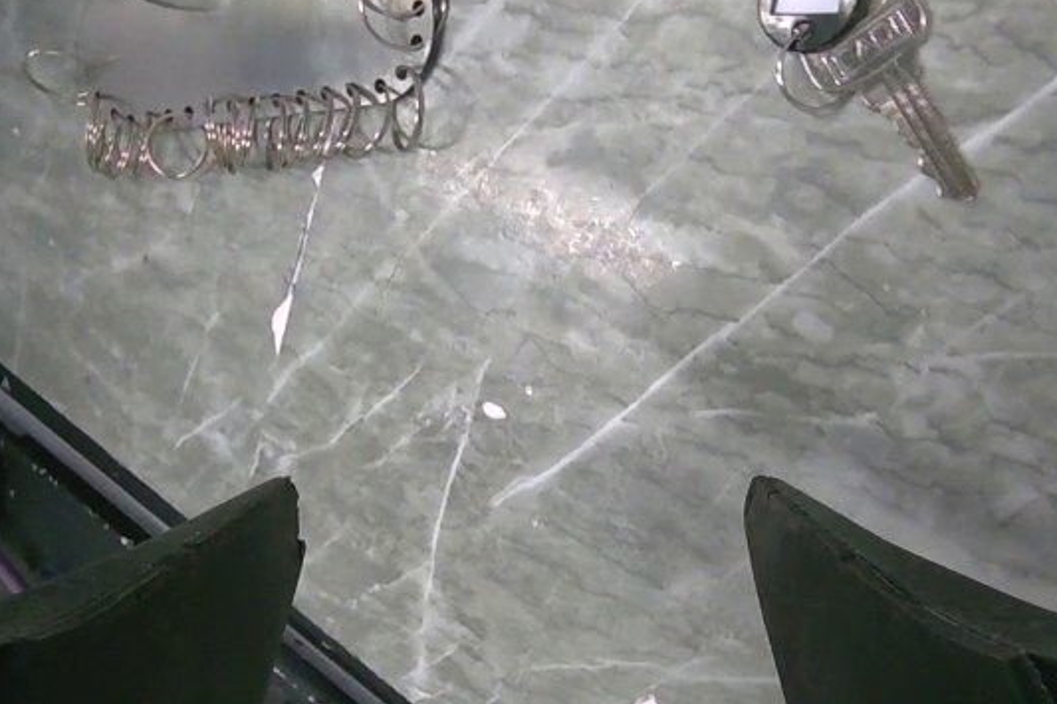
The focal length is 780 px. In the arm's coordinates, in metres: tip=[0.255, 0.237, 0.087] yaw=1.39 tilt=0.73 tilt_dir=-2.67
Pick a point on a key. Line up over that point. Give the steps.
Key: at (871, 64)
Where the gripper would land: (664, 388)
Offset right in the image ~ 0.044 m
Offset up in the image ~ 0.079 m
Image right, in the arm's axes = (cos(yaw), sin(yaw)) = (cos(1.39), sin(1.39)) = (0.180, 0.984)
Image up, in the arm's axes = (-sin(yaw), cos(yaw)) = (-0.984, 0.180)
Move = offset right * image right + offset up * image up = 0.044 * (0.180, 0.984) + 0.079 * (-0.984, 0.180) = (-0.070, 0.058) m
Goal = tip + move = (0.255, 0.237) + (-0.070, 0.058) = (0.185, 0.295) m
Length of the move = sqrt((-0.070)**2 + 0.058**2) = 0.091 m
Lined up to begin with (within 0.02 m)? 0.091 >= 0.02, so no
